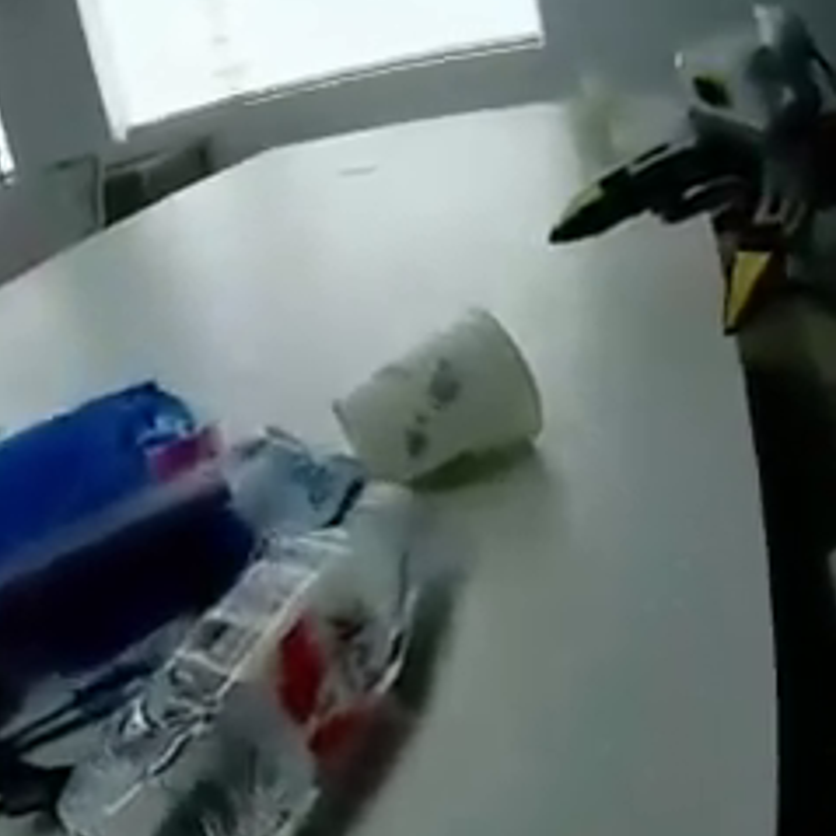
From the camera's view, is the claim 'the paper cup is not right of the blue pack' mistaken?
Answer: yes
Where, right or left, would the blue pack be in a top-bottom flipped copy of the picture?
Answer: left
